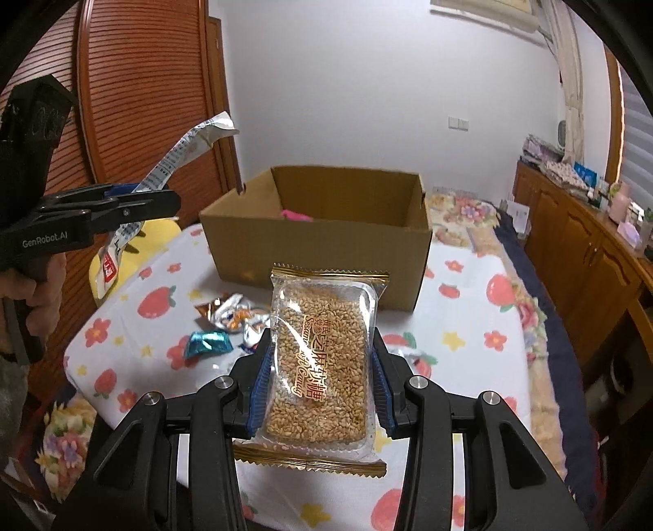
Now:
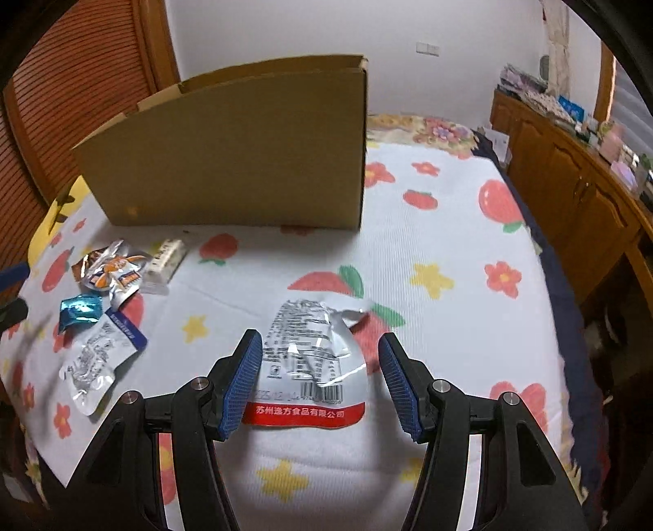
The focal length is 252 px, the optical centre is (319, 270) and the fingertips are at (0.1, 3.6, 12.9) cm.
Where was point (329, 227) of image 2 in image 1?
[397, 309]
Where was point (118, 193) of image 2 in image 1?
[235, 257]
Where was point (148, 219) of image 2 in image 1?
[259, 282]
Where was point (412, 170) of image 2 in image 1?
[445, 267]
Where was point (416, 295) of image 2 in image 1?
[444, 348]
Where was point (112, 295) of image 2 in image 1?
[246, 336]
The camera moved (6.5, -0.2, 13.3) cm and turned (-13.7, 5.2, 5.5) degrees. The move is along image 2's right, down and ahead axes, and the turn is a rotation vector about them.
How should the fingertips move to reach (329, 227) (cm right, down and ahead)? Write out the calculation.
Same point in image 1: (397, 309)
Lens distortion: too large to triangulate
Depth ≈ 19.7 cm
Right of the camera = (x - centre x) * depth / focal length = (329 - 319) * 19.7 / 252 = 0.8 cm
Down from the camera = (y - centre y) * depth / focal length = (227 - 270) * 19.7 / 252 = -3.4 cm
From the fingertips = (right, down, depth) - fingertips = (0.8, -3.4, 19.7) - (0.1, 3.6, 12.9) = (0.7, -7.0, 6.8) cm
Between the fingers? no
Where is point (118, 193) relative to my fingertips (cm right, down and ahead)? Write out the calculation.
Same point in image 1: (235, 257)
Lens distortion: too large to triangulate
Depth ≈ 19.0 cm
Right of the camera ≈ -21.0 cm
Down from the camera ≈ -8.0 cm
From the fingertips = (right, down, depth) - fingertips = (-21.0, -8.0, 19.0) - (0.1, 3.6, 12.9) = (-21.1, -11.6, 6.1) cm
Between the fingers? no
